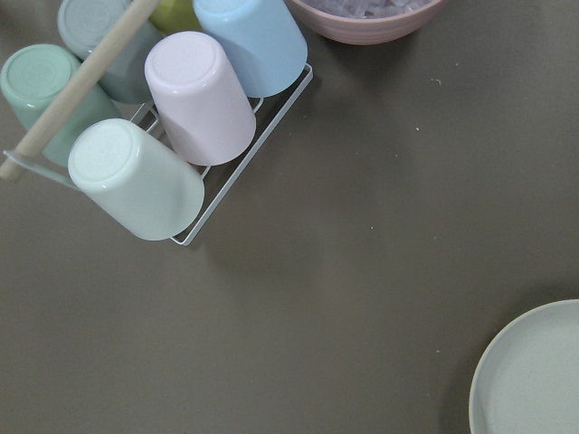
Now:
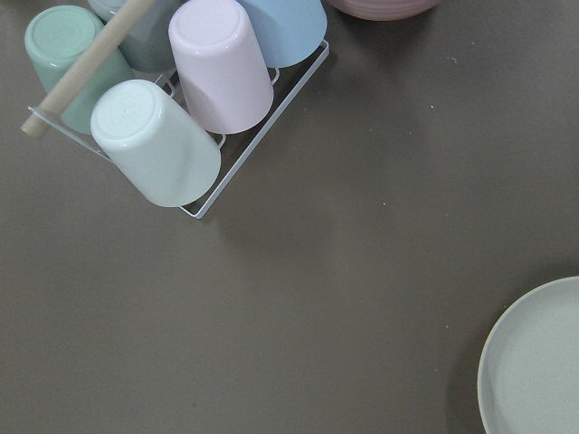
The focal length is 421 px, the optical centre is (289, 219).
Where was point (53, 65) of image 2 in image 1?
[30, 106]
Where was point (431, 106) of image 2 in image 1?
[417, 128]
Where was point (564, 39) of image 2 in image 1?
[548, 57]
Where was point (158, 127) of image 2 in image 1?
[137, 168]
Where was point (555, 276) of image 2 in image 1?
[545, 298]
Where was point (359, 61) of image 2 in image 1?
[343, 83]
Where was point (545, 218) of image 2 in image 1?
[533, 239]
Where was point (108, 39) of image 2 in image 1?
[82, 80]
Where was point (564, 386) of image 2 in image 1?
[557, 410]
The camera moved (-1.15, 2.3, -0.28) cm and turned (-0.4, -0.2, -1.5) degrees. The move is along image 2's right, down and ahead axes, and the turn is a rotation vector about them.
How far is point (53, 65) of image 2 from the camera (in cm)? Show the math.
Match in image 1: (30, 106)
Lens distortion: small
With the camera's turn undone = (30, 106) rotated by (0.4, 0.2, 1.5) degrees = (35, 96)
Shift in y = 96 - 65 = 31 px
Pixels from centre = 96 - 219 = -123 px
Depth = (focal length × move down - pixels from centre × move ahead) / shift = (421 × 2.3 - (-123) × (-0.28)) / 31 = (968.3 - 34.44) / 31 = 933.86 / 31 = 30.1 cm
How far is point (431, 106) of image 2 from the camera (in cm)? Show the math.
Match in image 1: (417, 128)
Lens distortion: small
With the camera's turn undone = (417, 128) rotated by (0.4, 0.2, 1.5) degrees = (421, 128)
Shift in y = 128 - 106 = 22 px
Pixels from centre = 128 - 219 = -91 px
Depth = (focal length × move down - pixels from centre × move ahead) / shift = (421 × 2.3 - (-91) × (-0.28)) / 22 = (968.3 - 25.48) / 22 = 942.82 / 22 = 42.9 cm
